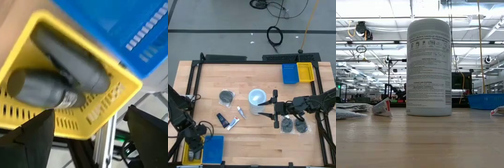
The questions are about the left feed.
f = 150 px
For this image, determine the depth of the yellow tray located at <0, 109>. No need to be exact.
15 centimeters.
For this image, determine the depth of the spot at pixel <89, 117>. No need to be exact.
21 centimeters.
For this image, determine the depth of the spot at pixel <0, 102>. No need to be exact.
16 centimeters.
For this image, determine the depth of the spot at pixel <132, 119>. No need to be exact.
10 centimeters.
